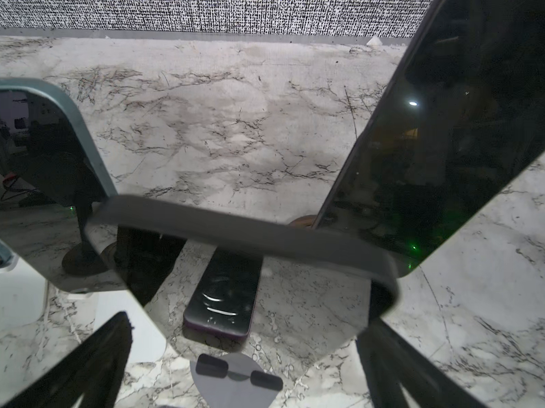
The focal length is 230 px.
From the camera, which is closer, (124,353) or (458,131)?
(124,353)

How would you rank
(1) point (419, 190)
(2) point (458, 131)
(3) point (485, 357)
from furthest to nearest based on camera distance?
(3) point (485, 357) > (1) point (419, 190) > (2) point (458, 131)

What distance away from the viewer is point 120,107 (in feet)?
0.93

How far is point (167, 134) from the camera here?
276 millimetres

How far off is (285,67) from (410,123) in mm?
269

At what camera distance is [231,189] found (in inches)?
10.26

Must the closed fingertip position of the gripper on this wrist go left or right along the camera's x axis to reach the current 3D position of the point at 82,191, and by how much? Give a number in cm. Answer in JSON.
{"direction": "left", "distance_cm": 6.6}

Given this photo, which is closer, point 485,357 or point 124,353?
point 124,353

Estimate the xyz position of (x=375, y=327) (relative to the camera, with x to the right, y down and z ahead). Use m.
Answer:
(0.035, 0.040, 0.086)

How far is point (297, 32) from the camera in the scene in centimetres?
34.2

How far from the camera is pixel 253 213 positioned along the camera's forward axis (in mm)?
254

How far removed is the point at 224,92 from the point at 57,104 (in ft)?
0.88

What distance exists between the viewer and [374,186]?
0.14 m

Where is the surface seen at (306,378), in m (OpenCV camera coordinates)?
(0.028, 0.143, 0.210)

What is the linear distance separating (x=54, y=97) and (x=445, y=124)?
0.15 metres

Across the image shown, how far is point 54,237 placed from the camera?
100 mm

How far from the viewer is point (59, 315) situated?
0.645ft

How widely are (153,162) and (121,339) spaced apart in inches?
8.69

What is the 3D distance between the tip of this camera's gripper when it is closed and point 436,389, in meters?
0.06

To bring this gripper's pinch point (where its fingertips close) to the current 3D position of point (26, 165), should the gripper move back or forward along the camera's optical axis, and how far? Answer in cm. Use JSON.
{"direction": "back", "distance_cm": 2.1}

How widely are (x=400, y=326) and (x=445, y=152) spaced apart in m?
0.17

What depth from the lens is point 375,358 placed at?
90 mm

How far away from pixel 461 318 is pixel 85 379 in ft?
0.97

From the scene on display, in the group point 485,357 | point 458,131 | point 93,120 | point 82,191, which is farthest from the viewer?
point 93,120

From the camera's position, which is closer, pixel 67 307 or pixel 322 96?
pixel 67 307

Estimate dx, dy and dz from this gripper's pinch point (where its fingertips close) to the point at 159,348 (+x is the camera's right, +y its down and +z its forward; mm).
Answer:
(-89, 72, 100)

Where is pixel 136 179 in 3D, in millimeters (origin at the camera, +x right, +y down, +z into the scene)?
(-162, -27, 252)
